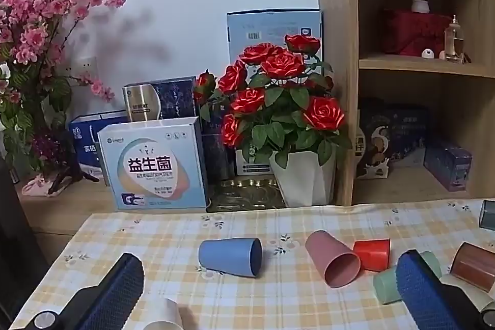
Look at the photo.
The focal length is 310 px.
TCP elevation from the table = 33 centimeters.
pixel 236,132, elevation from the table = 22 centimeters.
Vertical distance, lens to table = 42 centimeters.
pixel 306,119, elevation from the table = 25 centimeters.
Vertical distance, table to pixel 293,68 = 35 centimeters.
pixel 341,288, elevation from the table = 0 centimeters.
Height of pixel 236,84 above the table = 32 centimeters.
